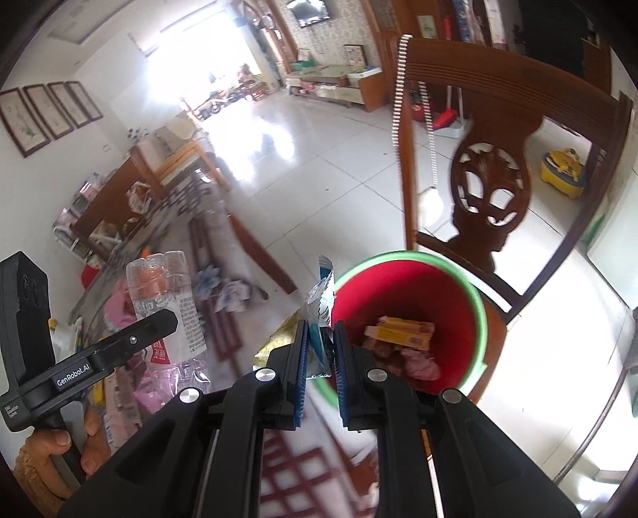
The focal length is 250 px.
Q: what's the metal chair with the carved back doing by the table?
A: it's wooden, and it's holding up a bin
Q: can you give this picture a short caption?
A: a gripper holds a shiny wrapper beside a bin in a bright tiled room.
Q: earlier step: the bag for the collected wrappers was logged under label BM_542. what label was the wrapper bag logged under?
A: it was logged under BM_542.
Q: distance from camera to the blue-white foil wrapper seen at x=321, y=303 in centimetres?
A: 12 centimeters
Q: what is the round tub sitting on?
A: the seat of a wooden chair
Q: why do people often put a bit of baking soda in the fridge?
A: it helps soak up unwanted smells.
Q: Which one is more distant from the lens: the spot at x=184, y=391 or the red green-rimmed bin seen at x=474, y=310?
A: the red green-rimmed bin seen at x=474, y=310
